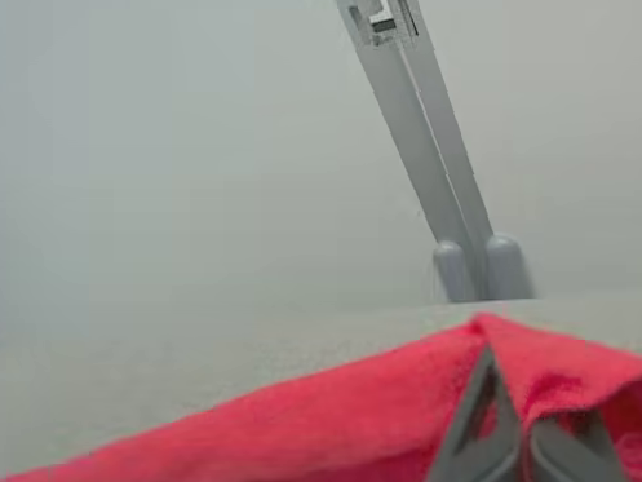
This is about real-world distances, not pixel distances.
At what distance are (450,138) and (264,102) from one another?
0.688ft

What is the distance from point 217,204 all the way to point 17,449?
433 millimetres

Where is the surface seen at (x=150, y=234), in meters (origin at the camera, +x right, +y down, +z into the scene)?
(-0.219, -0.005, 0.952)

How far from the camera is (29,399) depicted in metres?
0.550

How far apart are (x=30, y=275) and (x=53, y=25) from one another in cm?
45.2

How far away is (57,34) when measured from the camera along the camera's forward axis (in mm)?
814

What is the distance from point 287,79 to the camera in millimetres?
719

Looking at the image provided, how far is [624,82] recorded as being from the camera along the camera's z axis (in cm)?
55.1

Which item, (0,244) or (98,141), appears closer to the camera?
(98,141)

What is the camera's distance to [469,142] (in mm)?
662

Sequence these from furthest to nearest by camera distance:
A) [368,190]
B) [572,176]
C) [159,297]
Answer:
[159,297]
[368,190]
[572,176]

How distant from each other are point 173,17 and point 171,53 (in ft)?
0.136

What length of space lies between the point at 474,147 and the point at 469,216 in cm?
8.8

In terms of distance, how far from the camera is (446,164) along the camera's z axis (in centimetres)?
69.2

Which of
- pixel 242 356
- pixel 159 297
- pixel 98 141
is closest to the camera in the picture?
pixel 242 356

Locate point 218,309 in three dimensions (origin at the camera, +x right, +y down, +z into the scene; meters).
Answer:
(-0.141, 0.101, 0.988)

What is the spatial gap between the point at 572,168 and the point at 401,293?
293mm

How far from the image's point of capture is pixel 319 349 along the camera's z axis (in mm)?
437

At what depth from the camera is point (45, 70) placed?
0.854m

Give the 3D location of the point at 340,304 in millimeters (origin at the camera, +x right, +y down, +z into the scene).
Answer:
(27, 86, 883)

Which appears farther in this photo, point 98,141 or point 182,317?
point 182,317

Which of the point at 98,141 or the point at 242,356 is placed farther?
the point at 98,141

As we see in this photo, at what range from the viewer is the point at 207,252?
36.56 inches
